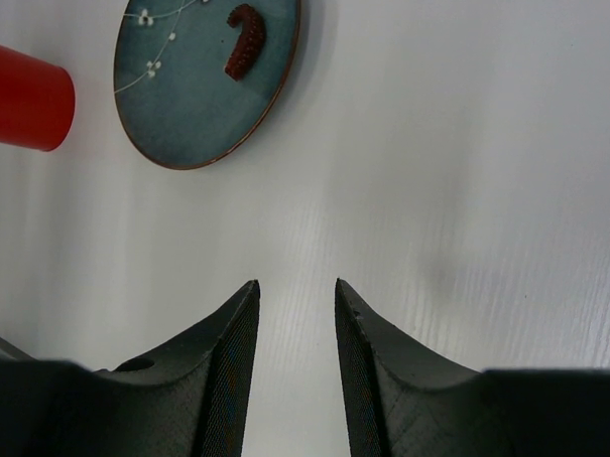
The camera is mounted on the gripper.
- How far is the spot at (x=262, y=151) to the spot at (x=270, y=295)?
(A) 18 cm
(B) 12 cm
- (B) 12 cm
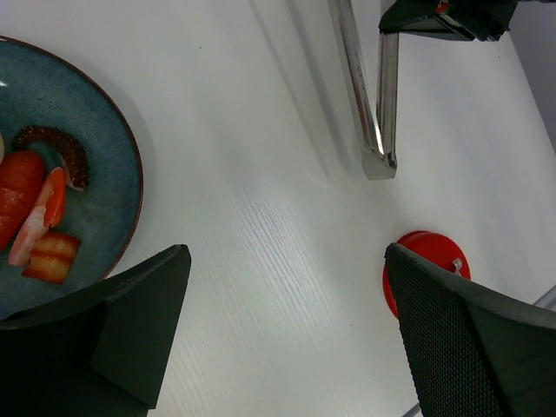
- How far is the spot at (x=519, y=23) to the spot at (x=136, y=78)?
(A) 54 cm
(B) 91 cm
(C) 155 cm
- (A) 54 cm
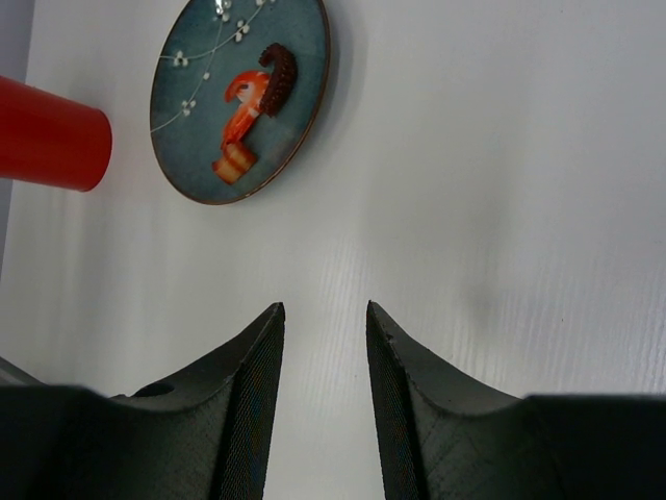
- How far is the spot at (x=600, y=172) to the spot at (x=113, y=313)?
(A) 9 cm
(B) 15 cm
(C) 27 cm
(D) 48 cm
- (D) 48 cm
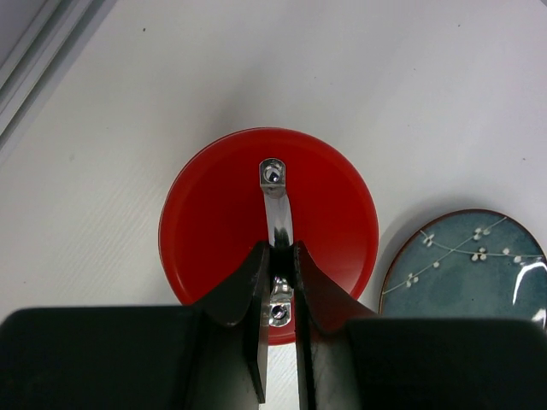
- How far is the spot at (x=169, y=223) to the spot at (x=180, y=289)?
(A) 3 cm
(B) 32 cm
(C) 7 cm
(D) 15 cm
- (A) 3 cm
